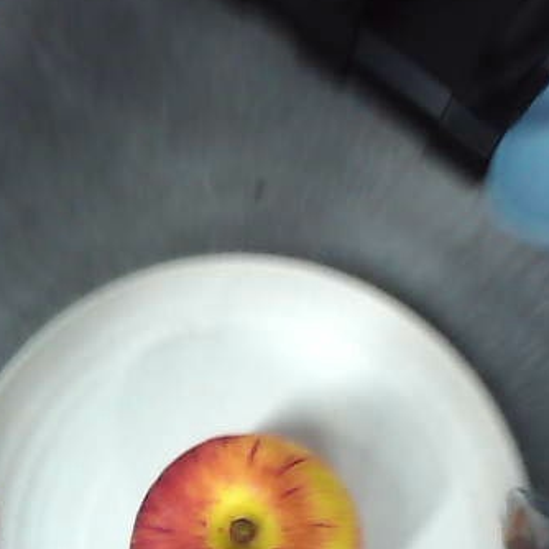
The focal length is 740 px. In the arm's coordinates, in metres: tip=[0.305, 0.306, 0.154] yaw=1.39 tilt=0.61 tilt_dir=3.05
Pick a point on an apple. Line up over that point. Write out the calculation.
Apple: at (242, 544)
Where the gripper would land: (269, 523)
Gap right in the image ≈ -0.008 m
Gap up in the image ≈ -0.006 m
Image right, in the arm's axes = (cos(yaw), sin(yaw)) = (cos(1.39), sin(1.39)) = (0.180, 0.984)
Image up, in the arm's axes = (-sin(yaw), cos(yaw)) = (-0.984, 0.180)
Move = gap right × image right + gap up × image up = -0.008 × (0.180, 0.984) + (-0.006) × (-0.984, 0.180) = (0.004, -0.009) m
Target = tip + move = (0.305, 0.306) + (0.004, -0.009) = (0.309, 0.297) m
Distance to move = √(0.004² + (-0.009)²) = 0.010 m
Lined up to begin with (within 0.02 m)? 0.010 < 0.02, so yes
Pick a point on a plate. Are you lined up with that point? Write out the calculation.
Plate: at (211, 354)
Where the gripper would land: (269, 523)
Gap right in the image ≈ -0.025 m
Gap up in the image ≈ 0.065 m
Image right, in the arm's axes = (cos(yaw), sin(yaw)) = (cos(1.39), sin(1.39)) = (0.180, 0.984)
Image up, in the arm's axes = (-sin(yaw), cos(yaw)) = (-0.984, 0.180)
Move = gap right × image right + gap up × image up = -0.025 × (0.180, 0.984) + 0.065 × (-0.984, 0.180) = (-0.068, -0.013) m
Target = tip + move = (0.305, 0.306) + (-0.068, -0.013) = (0.237, 0.293) m
Distance to move = √((-0.068)² + (-0.013)²) = 0.069 m
Lined up (within 0.02 m)? 0.069 ≥ 0.02, so no
